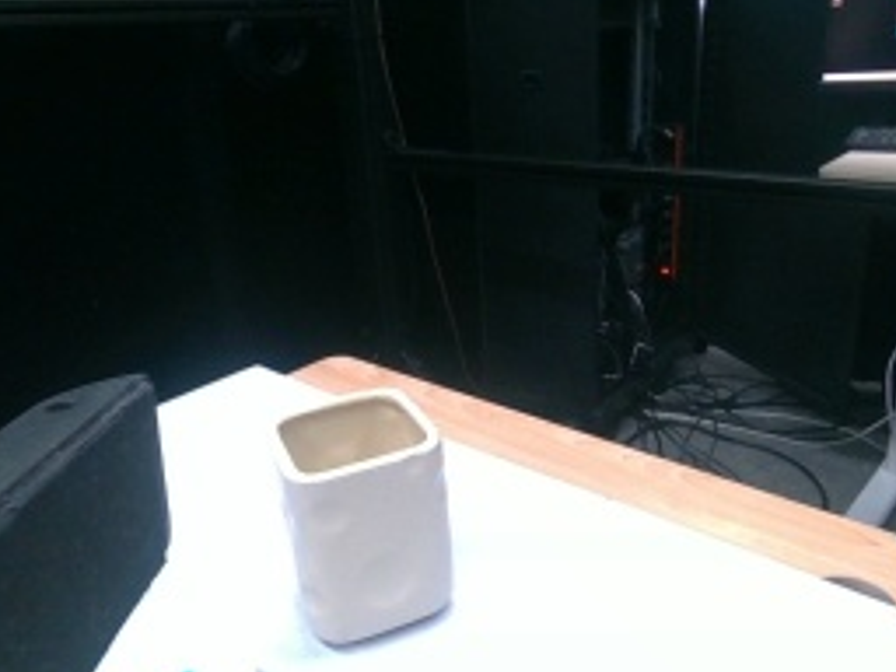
Q: What's the camera depth reading for the cup at (348, 516), in millimeters?
A: 366
Q: Width across the cup at (348, 516), please. (in millimeters)
A: 79
Q: what length is the cup at (348, 516)
(in millimeters)
A: 127
